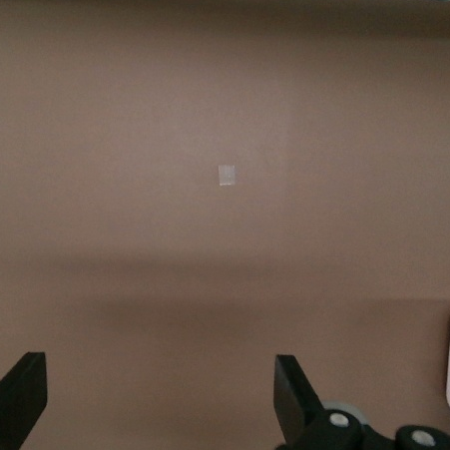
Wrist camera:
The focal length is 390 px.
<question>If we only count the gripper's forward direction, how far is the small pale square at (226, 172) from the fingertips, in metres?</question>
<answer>0.429 m.</answer>
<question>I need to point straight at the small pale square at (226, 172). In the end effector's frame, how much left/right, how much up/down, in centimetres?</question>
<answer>Right: 7.0 cm, up: 9.2 cm.</answer>
